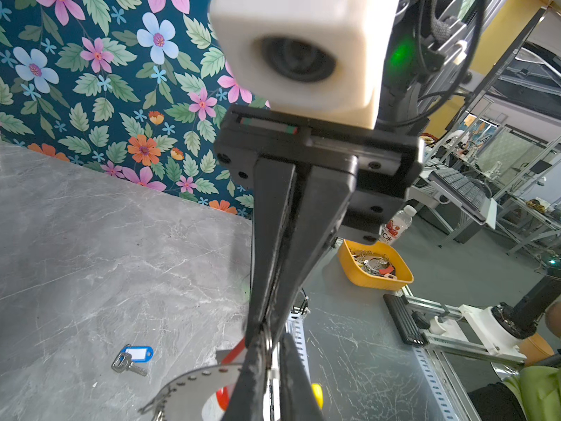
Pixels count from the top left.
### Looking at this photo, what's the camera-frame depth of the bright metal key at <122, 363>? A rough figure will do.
Roughly 360 millimeters from the viewpoint.

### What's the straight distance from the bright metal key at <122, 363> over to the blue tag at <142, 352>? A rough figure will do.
I'd say 28 millimeters.

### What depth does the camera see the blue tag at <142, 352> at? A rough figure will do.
Around 379 millimeters.

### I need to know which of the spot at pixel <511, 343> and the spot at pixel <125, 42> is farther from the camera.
The spot at pixel <511, 343> is more distant.

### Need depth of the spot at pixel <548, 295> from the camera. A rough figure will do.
697 millimeters.

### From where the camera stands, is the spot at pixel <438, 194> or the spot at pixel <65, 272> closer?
Going with the spot at pixel <65, 272>.

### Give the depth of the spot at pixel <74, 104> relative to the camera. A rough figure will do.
Approximately 591 millimeters.

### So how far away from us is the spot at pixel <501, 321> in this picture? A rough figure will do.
I'd estimate 761 millimeters.

